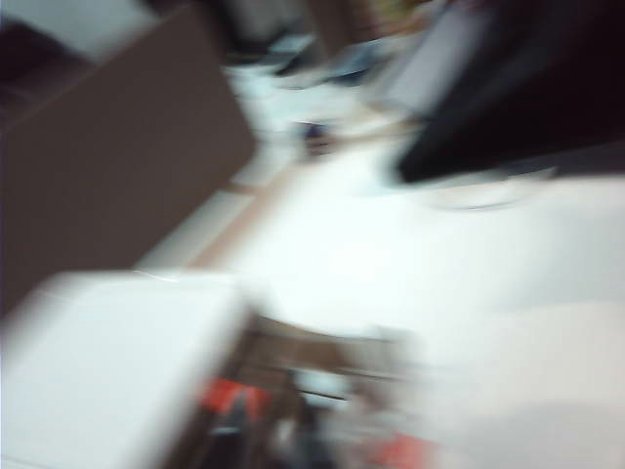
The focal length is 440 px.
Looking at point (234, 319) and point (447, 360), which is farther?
point (447, 360)

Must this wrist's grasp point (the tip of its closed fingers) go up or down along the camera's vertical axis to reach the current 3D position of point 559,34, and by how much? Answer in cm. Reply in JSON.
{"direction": "up", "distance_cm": 9.8}

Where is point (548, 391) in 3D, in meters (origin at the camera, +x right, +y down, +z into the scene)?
(0.199, 0.136, 0.389)

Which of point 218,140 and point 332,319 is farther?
point 218,140

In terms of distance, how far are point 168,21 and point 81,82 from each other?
174mm

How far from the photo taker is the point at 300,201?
0.745 meters

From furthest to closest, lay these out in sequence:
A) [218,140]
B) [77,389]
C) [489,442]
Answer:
[218,140], [489,442], [77,389]

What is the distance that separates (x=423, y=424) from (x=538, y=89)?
341mm

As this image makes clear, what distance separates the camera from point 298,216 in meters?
0.715

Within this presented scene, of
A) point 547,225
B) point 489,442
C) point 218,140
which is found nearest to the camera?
point 489,442

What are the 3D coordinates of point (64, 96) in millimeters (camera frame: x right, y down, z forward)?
(-337, -184, 587)

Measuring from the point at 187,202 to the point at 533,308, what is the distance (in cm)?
57.2

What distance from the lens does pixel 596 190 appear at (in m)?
0.531

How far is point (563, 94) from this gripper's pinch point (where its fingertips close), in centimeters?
13.2

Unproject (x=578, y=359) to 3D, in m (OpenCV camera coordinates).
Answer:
(0.231, 0.111, 0.400)

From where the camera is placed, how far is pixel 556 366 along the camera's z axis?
0.402m

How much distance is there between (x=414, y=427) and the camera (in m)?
0.406

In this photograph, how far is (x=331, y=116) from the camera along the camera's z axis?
84.9cm

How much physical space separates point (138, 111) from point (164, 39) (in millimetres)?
121

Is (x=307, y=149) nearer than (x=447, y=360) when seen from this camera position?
No

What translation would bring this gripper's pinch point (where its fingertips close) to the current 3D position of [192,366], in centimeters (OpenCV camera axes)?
(-5.4, 2.7, 12.4)

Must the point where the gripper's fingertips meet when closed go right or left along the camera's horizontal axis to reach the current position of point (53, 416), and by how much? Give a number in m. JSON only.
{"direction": "left", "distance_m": 0.121}

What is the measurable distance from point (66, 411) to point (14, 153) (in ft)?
1.523

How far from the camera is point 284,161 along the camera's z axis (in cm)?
86.6

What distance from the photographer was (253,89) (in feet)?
4.050

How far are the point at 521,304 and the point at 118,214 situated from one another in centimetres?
57.2

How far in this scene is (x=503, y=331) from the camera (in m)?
0.444
